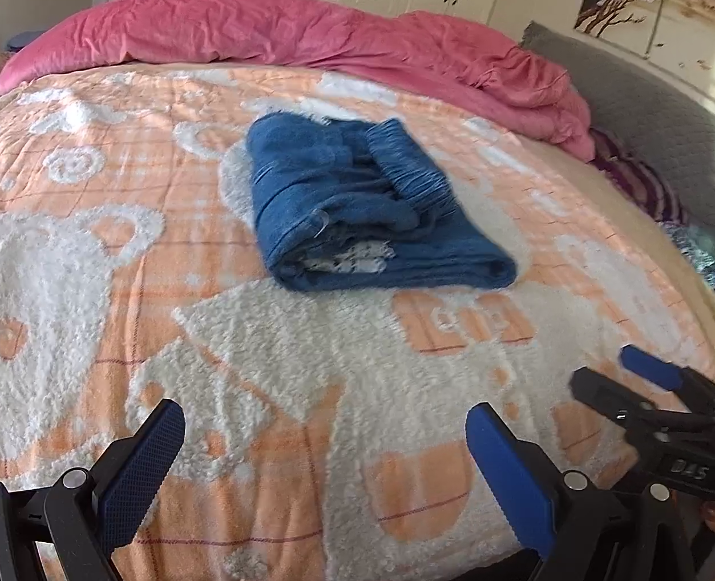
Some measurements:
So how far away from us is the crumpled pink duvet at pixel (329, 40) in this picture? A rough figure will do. around 27 in
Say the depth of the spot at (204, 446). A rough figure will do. around 5 in
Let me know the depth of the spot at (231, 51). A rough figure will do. around 25 in
